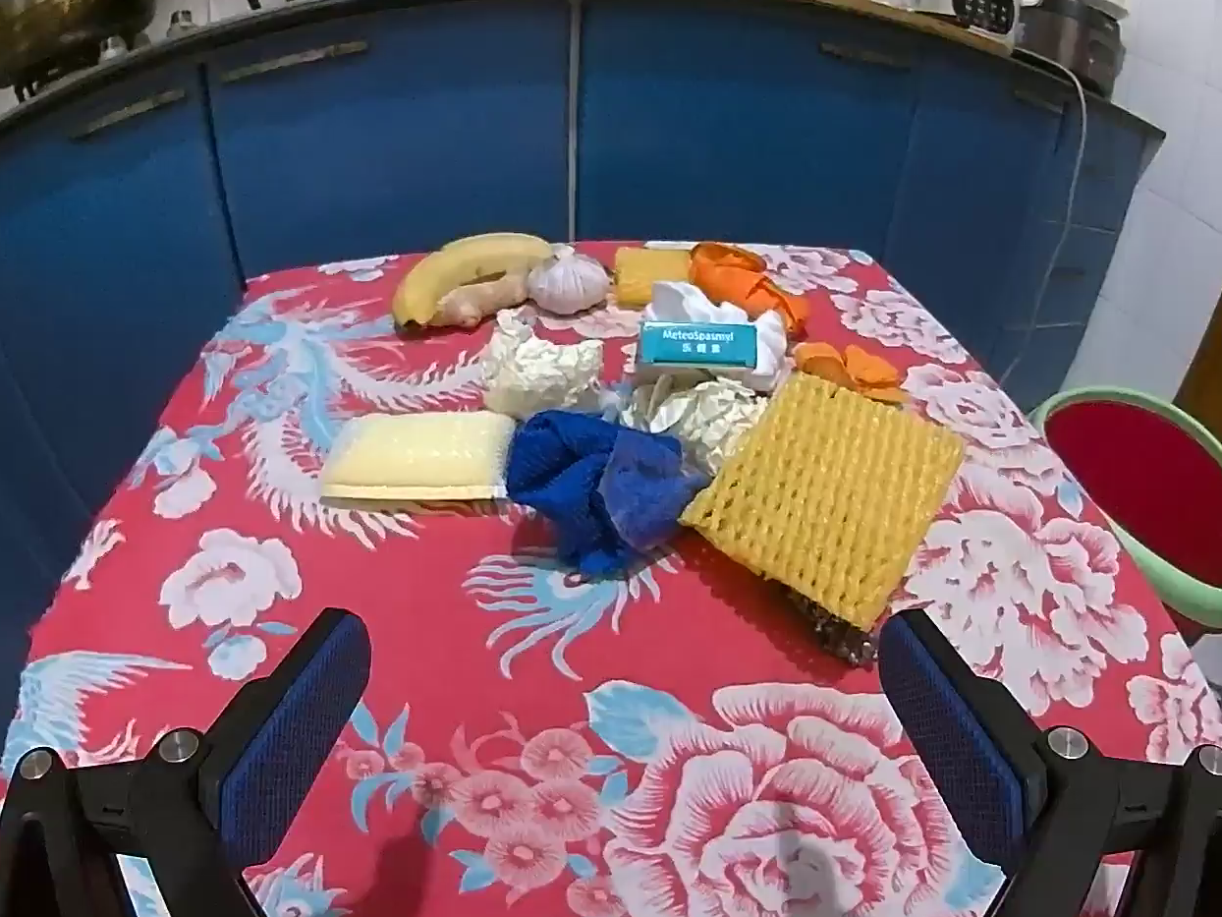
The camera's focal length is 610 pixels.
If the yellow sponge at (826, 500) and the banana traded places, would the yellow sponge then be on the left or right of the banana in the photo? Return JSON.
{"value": "left"}
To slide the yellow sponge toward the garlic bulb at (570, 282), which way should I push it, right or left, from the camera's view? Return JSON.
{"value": "left"}
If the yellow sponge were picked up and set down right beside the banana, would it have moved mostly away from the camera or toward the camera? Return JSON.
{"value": "away from the camera"}
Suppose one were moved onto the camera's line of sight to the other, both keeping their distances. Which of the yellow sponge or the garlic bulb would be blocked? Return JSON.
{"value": "the garlic bulb"}
